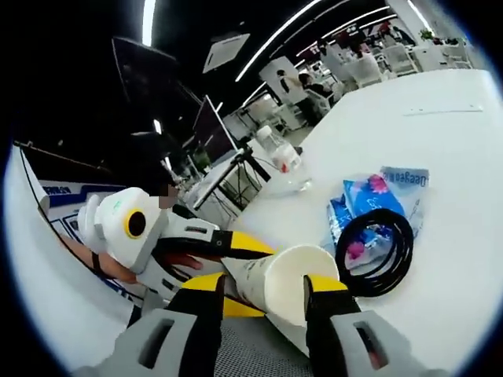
Checking: how far is the bottle located at (284, 155) from my camera right now? A rough figure will do.
35 centimeters
Before the grasp: does the bottle located at (284, 155) fit within a 10 centimeters grip aperture? (Y/N)
Y
